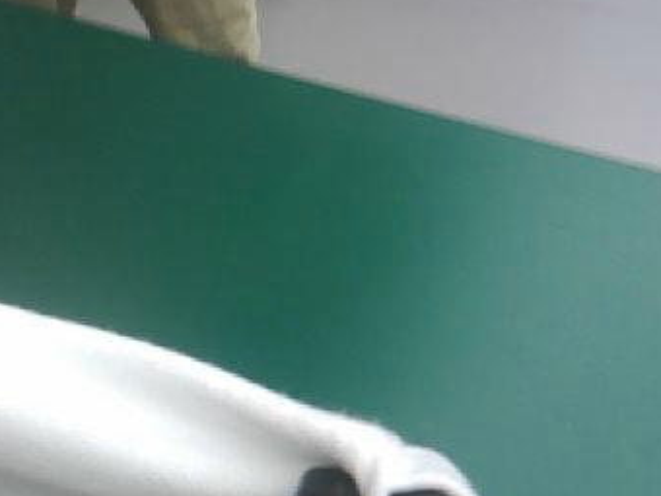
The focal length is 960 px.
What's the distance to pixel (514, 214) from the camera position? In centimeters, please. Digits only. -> 76.8
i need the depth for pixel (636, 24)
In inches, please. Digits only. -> 99.5
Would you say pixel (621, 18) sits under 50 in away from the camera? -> No.
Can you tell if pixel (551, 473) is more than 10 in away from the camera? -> Yes.
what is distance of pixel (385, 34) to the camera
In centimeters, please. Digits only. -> 249.6
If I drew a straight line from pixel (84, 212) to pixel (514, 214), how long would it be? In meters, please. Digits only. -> 0.341
